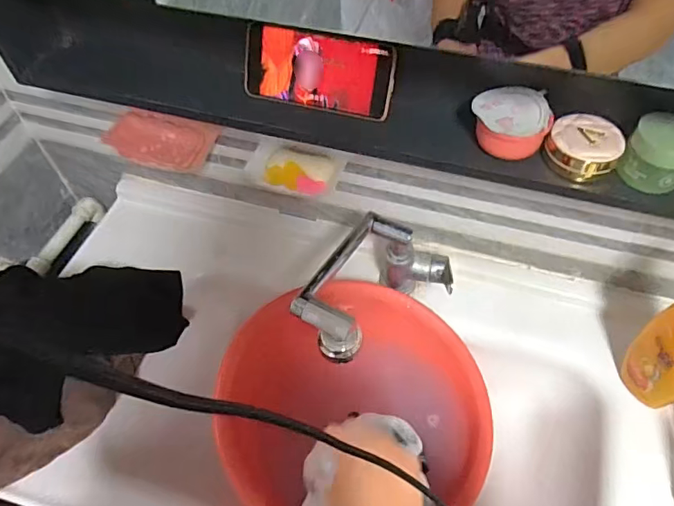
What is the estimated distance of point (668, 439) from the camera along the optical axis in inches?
24.36

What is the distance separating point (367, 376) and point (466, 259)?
24.1 cm

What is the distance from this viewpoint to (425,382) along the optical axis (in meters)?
0.726

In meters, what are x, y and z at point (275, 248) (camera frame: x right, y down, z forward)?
(-0.100, -0.007, 0.845)

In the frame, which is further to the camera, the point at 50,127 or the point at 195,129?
the point at 50,127

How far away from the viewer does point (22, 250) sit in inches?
38.72

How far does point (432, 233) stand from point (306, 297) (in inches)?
12.71

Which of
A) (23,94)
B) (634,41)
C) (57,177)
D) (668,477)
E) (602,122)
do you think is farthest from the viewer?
(57,177)

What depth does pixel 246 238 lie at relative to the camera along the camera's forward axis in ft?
2.773

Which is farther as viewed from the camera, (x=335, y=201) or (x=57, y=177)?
(x=57, y=177)

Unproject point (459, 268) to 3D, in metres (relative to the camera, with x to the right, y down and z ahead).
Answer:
(0.194, 0.026, 0.789)

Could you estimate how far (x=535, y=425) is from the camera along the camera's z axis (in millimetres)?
730

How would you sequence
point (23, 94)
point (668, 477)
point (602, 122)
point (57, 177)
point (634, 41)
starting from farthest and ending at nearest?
point (57, 177)
point (23, 94)
point (634, 41)
point (668, 477)
point (602, 122)

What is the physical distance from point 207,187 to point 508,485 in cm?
68.8

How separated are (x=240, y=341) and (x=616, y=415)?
514mm

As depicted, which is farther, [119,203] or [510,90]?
[119,203]

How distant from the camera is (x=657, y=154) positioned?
0.469 meters

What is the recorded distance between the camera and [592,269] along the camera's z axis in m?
0.716

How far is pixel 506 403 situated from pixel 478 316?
141 mm

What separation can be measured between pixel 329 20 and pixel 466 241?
76.27 inches

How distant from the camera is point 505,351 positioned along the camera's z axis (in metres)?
0.765

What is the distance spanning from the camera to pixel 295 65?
571 millimetres

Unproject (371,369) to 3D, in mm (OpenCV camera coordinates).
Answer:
(52, 175, 741)
